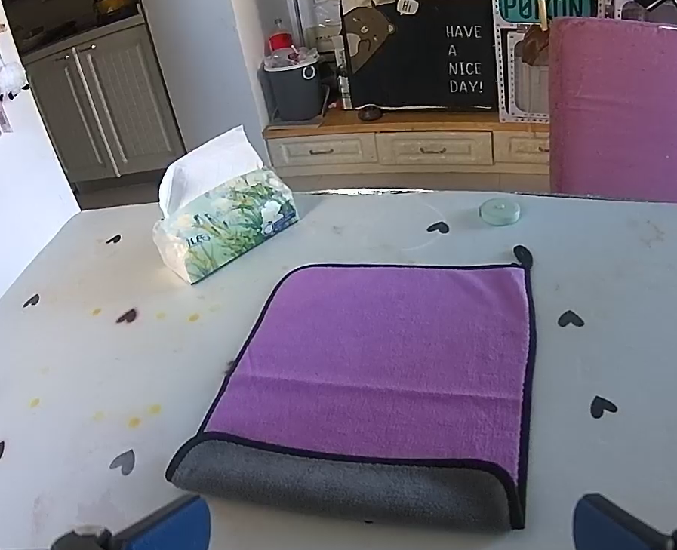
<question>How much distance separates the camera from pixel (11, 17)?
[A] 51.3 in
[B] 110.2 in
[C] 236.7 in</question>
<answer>[B] 110.2 in</answer>
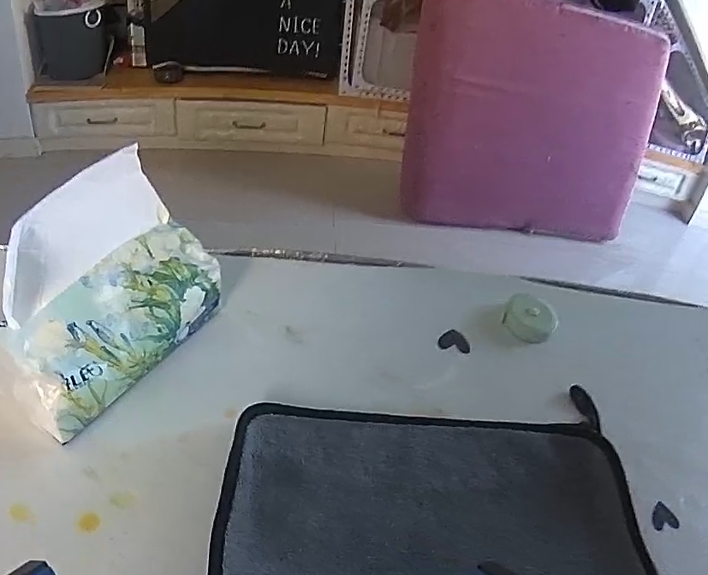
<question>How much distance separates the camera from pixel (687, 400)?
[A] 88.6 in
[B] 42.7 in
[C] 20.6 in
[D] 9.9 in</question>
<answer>[C] 20.6 in</answer>
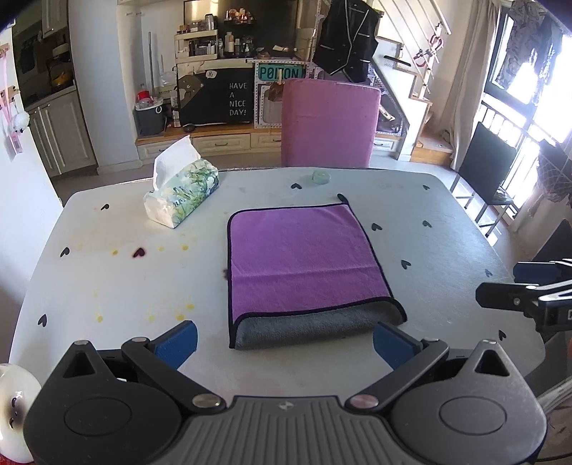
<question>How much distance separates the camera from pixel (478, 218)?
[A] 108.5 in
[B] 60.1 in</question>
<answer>[B] 60.1 in</answer>
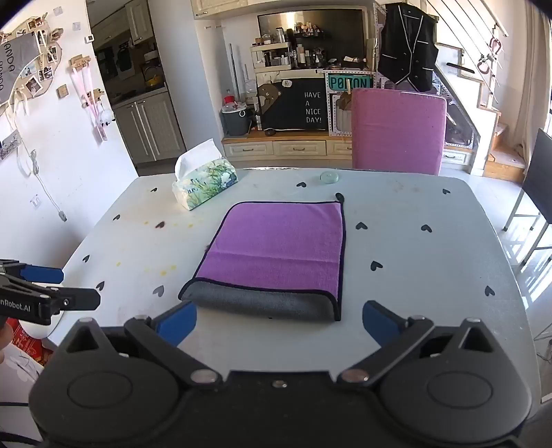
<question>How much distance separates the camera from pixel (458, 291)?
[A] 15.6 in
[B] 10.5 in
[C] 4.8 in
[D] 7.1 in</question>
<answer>[A] 15.6 in</answer>
